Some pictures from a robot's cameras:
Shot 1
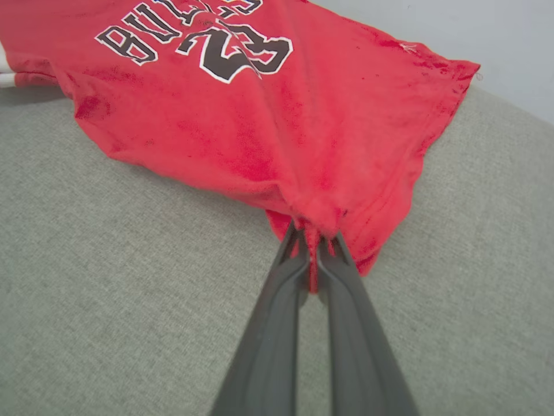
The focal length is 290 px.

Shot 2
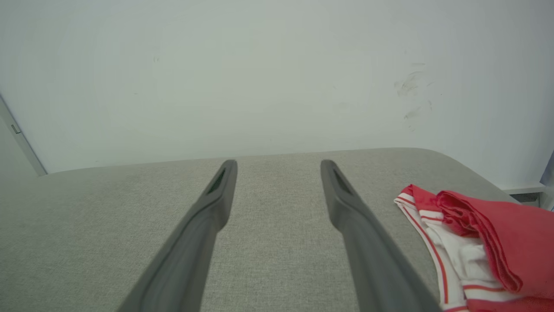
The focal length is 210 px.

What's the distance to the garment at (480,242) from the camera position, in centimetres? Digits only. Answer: 21.2
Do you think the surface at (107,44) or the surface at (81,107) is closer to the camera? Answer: surface at (107,44)
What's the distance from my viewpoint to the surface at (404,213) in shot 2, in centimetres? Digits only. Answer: 28.6
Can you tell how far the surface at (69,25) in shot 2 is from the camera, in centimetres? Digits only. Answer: 59.4
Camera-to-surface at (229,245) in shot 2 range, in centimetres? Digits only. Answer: 26.1
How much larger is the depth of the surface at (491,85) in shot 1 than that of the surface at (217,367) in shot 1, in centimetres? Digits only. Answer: 25.5
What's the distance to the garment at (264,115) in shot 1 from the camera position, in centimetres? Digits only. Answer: 19.2
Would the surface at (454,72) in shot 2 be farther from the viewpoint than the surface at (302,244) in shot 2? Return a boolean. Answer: true
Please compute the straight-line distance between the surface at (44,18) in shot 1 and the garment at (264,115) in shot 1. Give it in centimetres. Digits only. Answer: 23.5
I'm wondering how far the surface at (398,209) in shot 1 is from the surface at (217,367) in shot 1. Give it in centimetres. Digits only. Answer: 13.6
